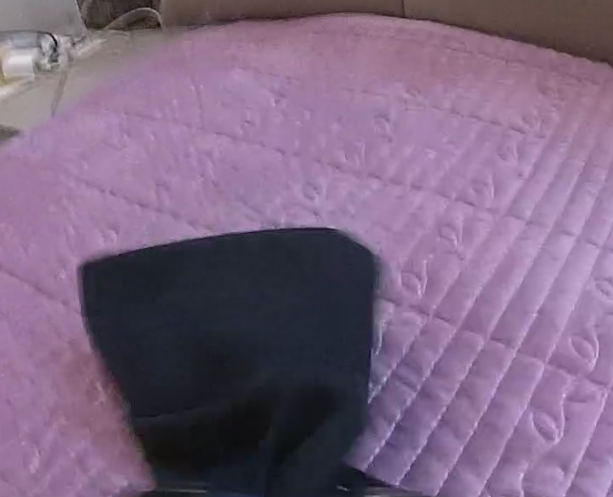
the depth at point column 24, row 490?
It's about 166 mm away.
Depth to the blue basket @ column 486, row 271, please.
I can't see the blue basket here.
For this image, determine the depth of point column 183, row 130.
Estimated at 337 mm.
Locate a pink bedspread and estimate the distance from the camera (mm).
column 586, row 216, 237 mm
